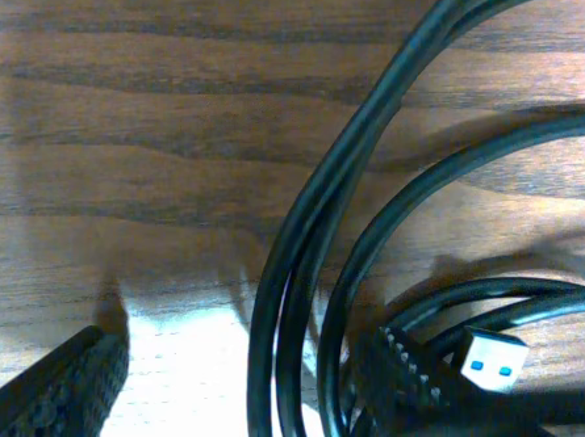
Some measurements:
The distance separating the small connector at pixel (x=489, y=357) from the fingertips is 0.056 m.
